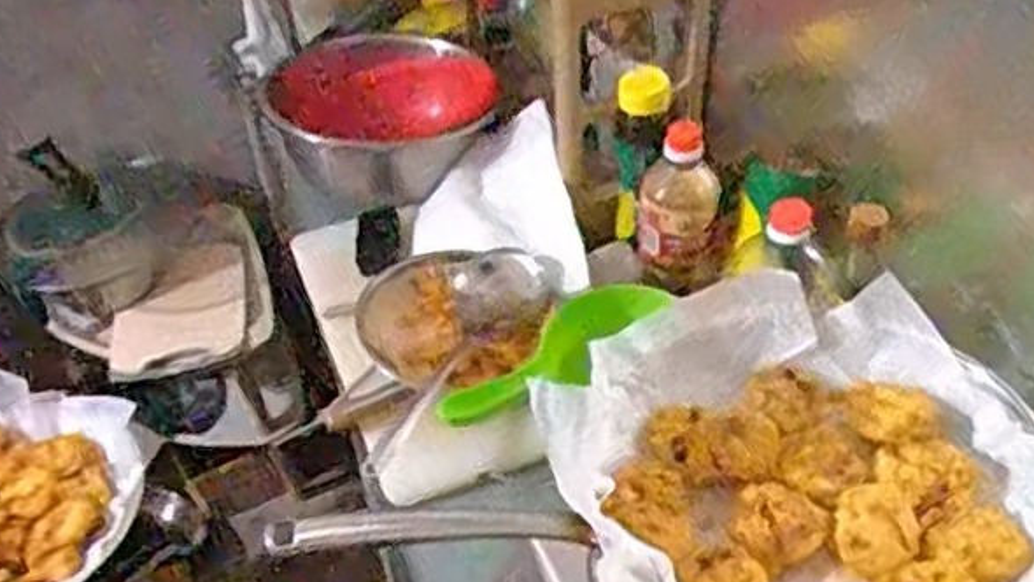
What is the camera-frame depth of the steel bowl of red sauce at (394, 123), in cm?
139.5
